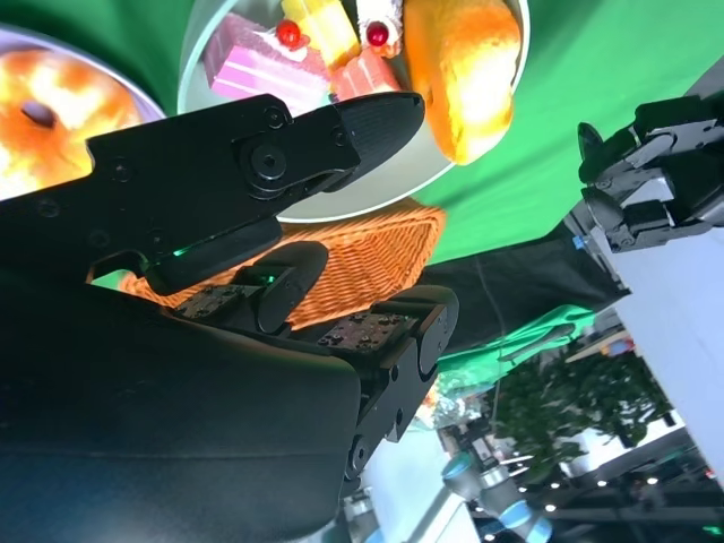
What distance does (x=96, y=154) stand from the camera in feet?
0.214

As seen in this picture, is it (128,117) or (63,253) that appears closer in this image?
(63,253)

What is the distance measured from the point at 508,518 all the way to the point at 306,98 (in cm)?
105.4

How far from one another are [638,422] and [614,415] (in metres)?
0.177

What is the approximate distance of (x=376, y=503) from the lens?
157.8 centimetres

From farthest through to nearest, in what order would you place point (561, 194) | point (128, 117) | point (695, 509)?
point (695, 509) → point (561, 194) → point (128, 117)

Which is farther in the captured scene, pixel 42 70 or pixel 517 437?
pixel 517 437

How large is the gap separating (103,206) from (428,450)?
6.070ft

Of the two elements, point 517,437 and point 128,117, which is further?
point 517,437

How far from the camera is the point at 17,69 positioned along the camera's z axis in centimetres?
23.1

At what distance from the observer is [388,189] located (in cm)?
33.7

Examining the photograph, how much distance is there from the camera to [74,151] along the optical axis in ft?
0.858

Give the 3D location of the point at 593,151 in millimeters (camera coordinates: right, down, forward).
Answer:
(176, -94, 340)

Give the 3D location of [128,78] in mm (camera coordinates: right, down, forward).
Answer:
(-143, -115, 260)

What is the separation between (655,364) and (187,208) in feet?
8.072

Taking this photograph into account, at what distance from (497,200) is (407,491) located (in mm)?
1407

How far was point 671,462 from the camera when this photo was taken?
432.9 centimetres

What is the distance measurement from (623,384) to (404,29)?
3658mm

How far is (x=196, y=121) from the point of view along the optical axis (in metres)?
0.074

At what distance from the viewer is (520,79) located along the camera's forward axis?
0.393 m

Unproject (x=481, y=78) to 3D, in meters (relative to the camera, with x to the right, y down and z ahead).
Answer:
(0.057, -0.097, 0.221)

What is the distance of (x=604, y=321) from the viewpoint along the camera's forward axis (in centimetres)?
245.5

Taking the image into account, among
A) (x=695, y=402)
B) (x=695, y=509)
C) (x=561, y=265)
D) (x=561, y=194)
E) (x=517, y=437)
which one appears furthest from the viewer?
(x=695, y=509)
